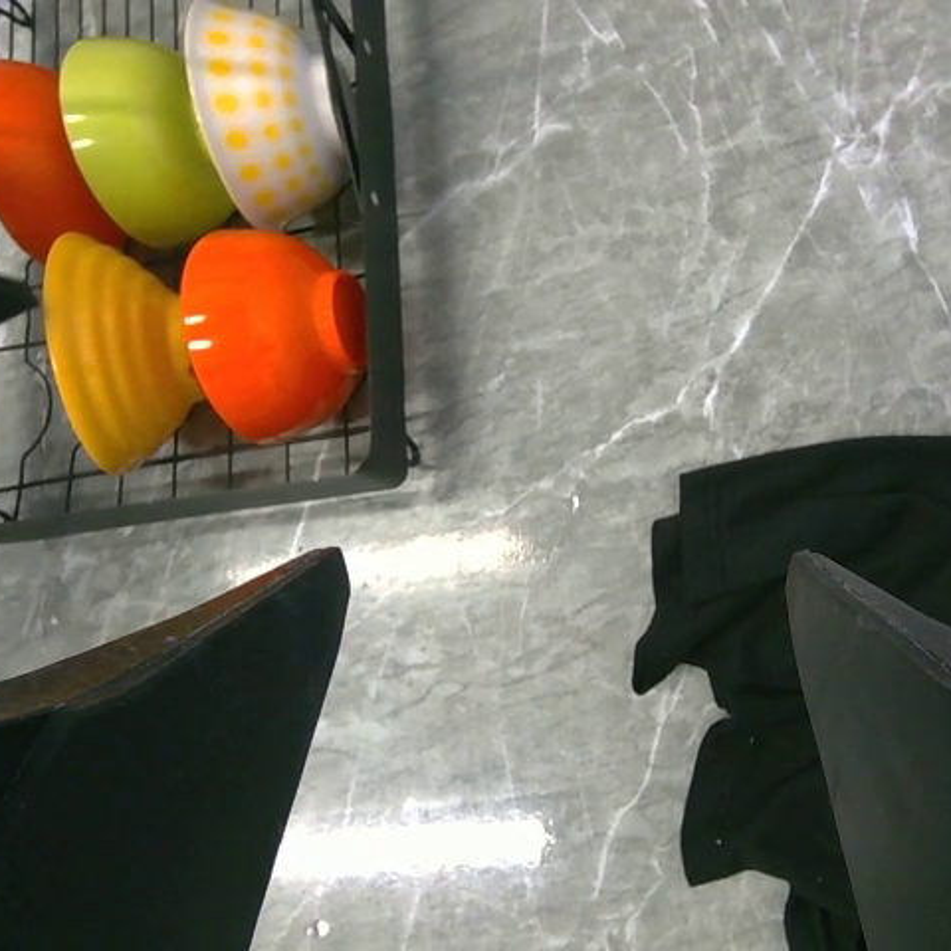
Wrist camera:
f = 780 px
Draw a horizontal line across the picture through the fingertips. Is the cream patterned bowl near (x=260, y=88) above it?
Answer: yes
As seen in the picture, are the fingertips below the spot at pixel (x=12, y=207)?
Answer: yes
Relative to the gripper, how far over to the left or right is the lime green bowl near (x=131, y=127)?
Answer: left: 23.2 centimeters
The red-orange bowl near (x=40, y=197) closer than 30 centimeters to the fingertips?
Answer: no
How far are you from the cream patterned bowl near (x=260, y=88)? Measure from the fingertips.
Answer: roughly 34.5 centimeters
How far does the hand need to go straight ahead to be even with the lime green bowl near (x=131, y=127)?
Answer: roughly 30.4 centimeters
